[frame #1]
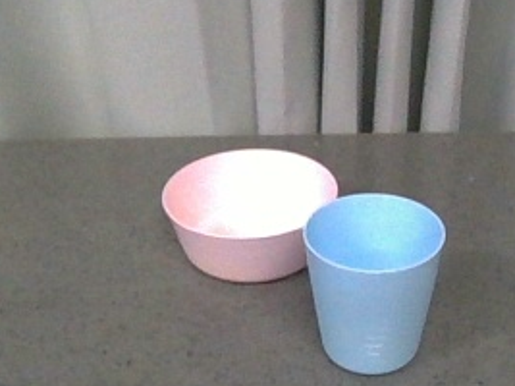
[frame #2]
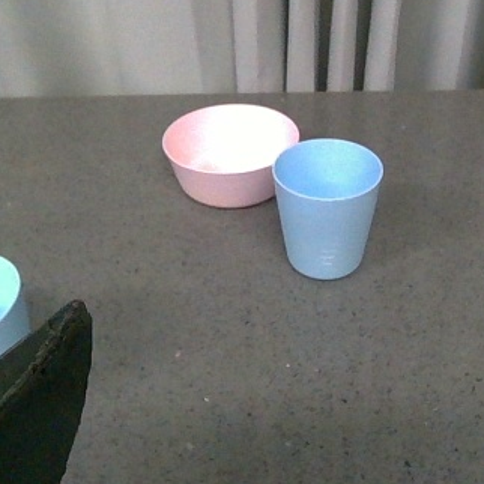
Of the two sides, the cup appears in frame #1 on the right.
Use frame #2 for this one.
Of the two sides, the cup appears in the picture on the right.
